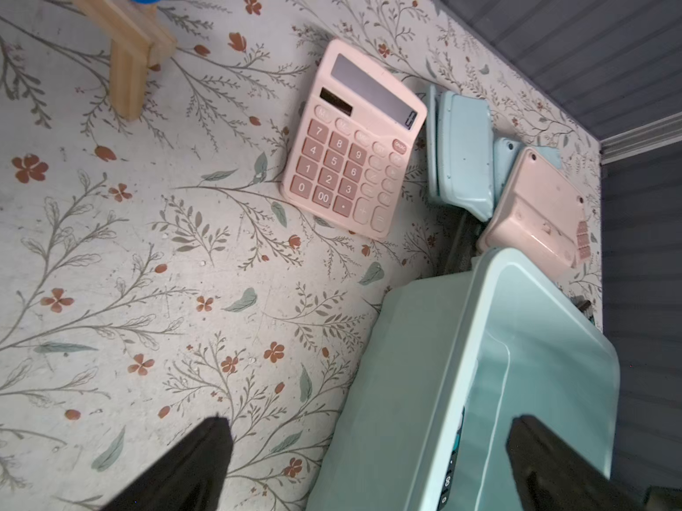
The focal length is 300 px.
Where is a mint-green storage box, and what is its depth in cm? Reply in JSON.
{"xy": [400, 365], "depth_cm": 23.0}
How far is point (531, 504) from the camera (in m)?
0.084
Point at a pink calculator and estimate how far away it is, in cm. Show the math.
Position in the image: (350, 141)
Edge pixels: (329, 221), (380, 66)
Apparent size = sqrt((380 - 329)**2 + (221 - 66)**2) = 163 px
Actual size ~ 14.8 cm
Distance = focal length * actual size / apparent size = 300 * 14.8 / 163 = 27.2 cm
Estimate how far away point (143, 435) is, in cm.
20.6
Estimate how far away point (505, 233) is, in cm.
34.8
